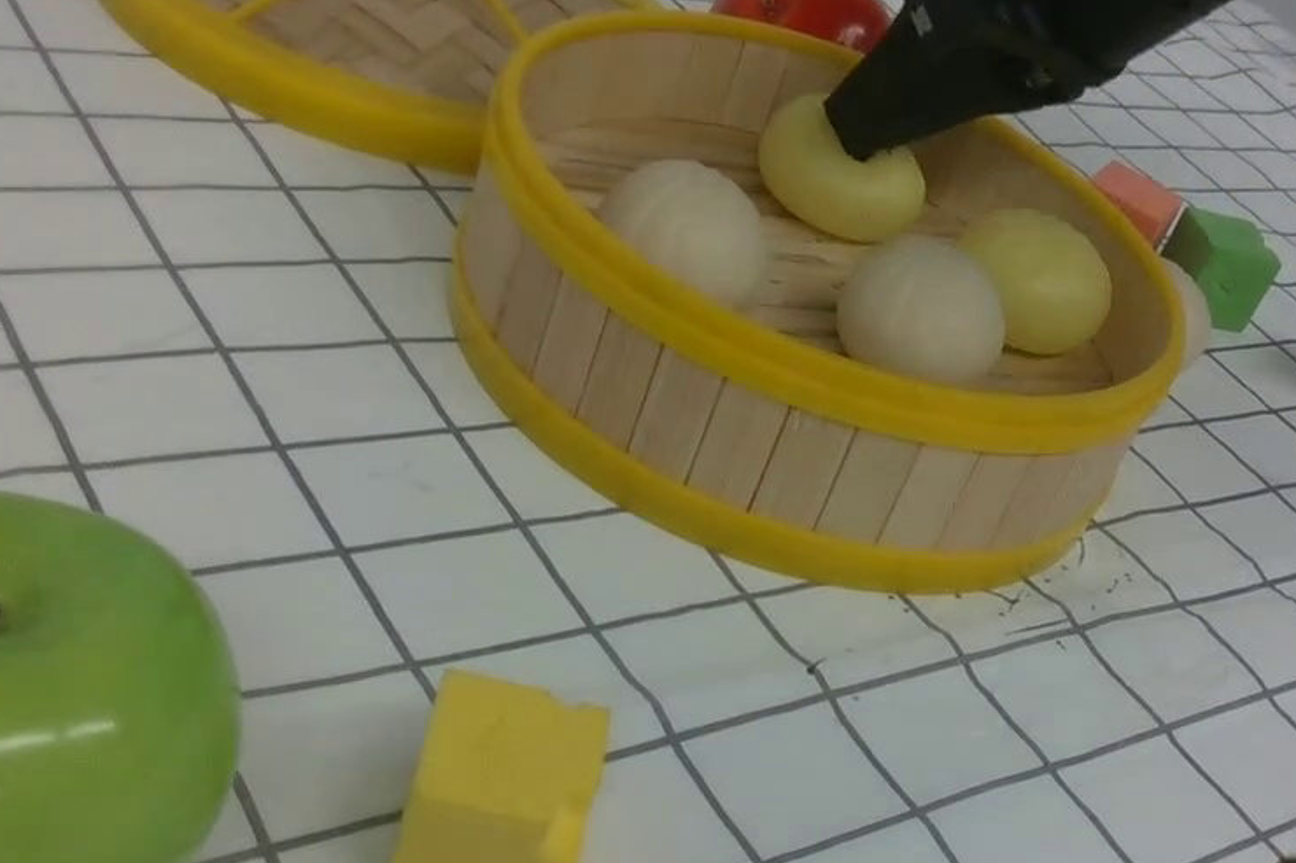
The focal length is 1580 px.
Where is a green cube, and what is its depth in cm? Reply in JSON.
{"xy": [1216, 245], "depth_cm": 62.1}
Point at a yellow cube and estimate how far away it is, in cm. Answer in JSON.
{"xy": [515, 744], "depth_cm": 30.5}
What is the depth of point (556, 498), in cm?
42.0
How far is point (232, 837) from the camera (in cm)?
30.7
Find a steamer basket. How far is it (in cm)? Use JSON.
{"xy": [866, 477], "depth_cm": 40.9}
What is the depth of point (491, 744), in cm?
30.2
